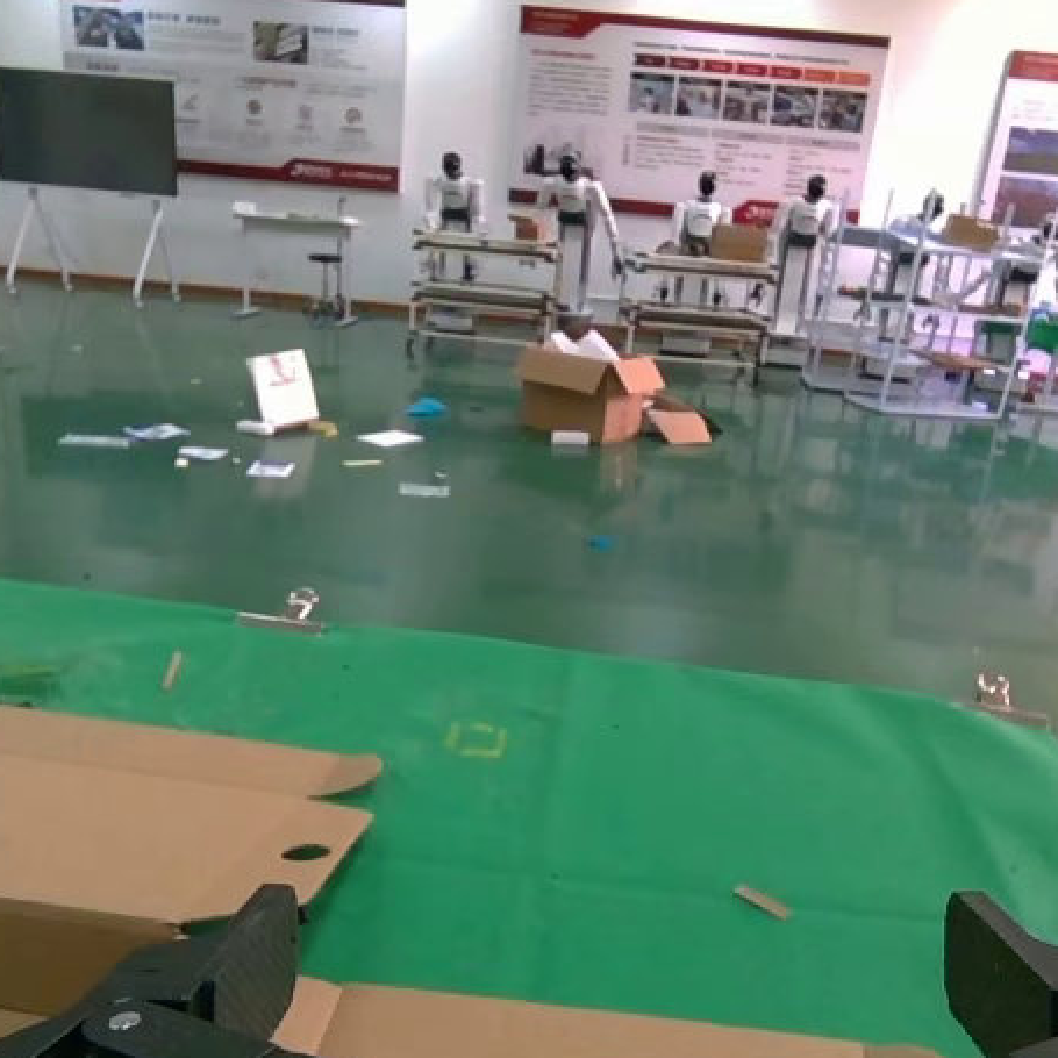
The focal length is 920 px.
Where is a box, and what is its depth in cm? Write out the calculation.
Position in the image: (570, 394)
Edges: (522, 389), (642, 403)
Size in pixels = sqrt((642 - 522)**2 + (403 - 389)**2) = 121 px
Actual size ~ 57.3 cm
Distance from the camera = focal length * actual size / size in pixels = 920 * 57.3 / 121 = 435.7 cm
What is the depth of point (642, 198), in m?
5.83
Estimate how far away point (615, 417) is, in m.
4.27
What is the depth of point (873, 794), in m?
0.61
